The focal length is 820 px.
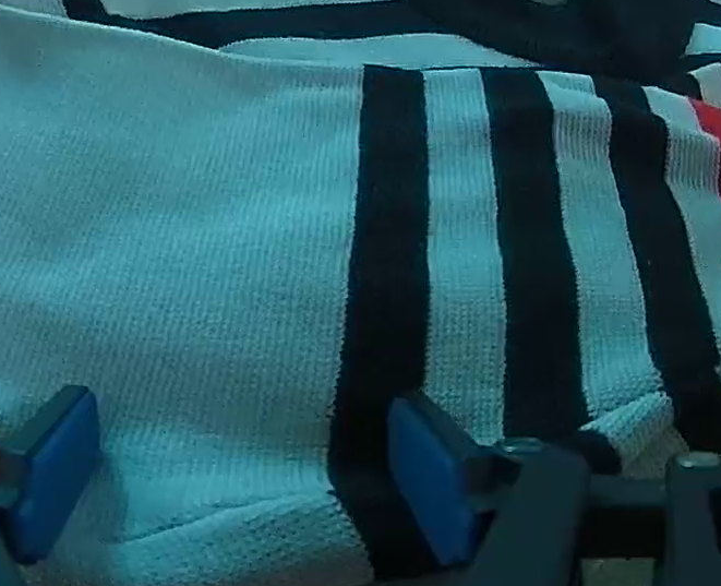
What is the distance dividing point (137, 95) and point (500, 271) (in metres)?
0.107

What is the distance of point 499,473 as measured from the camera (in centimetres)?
10.5

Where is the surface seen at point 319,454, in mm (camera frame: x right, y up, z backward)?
(-8, -32, -159)

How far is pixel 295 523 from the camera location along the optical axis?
5.46 inches

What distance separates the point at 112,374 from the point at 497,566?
0.347 ft

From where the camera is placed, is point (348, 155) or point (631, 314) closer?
point (631, 314)

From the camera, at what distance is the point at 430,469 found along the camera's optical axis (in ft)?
0.388

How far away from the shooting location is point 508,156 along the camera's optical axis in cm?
22.4

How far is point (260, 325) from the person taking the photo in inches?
6.86

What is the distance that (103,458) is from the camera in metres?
0.144

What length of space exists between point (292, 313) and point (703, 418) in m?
0.099

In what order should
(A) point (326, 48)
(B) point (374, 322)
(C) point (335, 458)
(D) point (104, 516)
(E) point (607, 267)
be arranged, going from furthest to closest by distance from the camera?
(A) point (326, 48) → (E) point (607, 267) → (B) point (374, 322) → (C) point (335, 458) → (D) point (104, 516)

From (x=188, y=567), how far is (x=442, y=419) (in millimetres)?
50

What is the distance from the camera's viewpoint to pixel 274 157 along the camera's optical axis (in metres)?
0.211

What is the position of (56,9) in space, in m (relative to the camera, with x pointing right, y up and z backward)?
(-0.098, 0.092, -0.241)

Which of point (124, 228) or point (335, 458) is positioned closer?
point (335, 458)

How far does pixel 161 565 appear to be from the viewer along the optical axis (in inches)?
5.15

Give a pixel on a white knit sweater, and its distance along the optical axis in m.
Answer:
[176,242], 0.186 m
